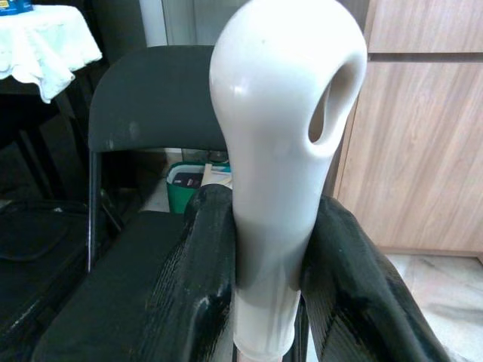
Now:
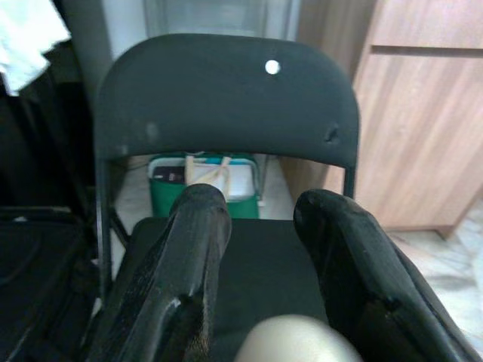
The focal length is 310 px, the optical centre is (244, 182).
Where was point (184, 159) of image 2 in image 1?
[204, 167]
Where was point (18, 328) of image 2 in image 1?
[33, 296]
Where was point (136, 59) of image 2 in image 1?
[122, 68]
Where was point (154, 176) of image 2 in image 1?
[174, 180]
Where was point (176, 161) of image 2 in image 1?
[196, 168]
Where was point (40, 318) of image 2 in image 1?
[52, 291]
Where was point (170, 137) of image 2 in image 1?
[149, 134]
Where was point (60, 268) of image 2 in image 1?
[78, 253]
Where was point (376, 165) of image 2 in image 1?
[389, 178]
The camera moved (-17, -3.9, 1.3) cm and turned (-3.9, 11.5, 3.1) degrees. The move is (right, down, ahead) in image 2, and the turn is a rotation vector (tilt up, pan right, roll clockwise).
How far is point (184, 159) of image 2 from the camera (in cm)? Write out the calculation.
Same point in image 1: (204, 167)
Lens distortion: small
With the camera's turn undone = (204, 167) rotated by (3.9, -11.5, -3.1) degrees = (136, 148)
Disparity in x = 136 - 184 = -48 px
Pixels from centre = 136 - 244 = -108 px
Depth = (focal length * move right - pixels from centre * move ahead) / disparity = (310 * (-17) - (-108) * 1.3) / (-48) = (-5270 - (-140.4)) / (-48) = -5129.6 / (-48) = 106.9 cm
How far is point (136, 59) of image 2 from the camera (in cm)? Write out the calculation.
Same point in image 1: (122, 68)
Lens distortion: small
With the camera's turn undone = (122, 68) rotated by (3.9, -11.5, -3.1) degrees = (30, 38)
Disparity in x = 30 - 136 = -106 px
Pixels from centre = 30 - 244 = -214 px
Depth = (focal length * move right - pixels from centre * move ahead) / disparity = (310 * (-17) - (-214) * 1.3) / (-106) = (-5270 - (-278.2)) / (-106) = -4991.8 / (-106) = 47.1 cm
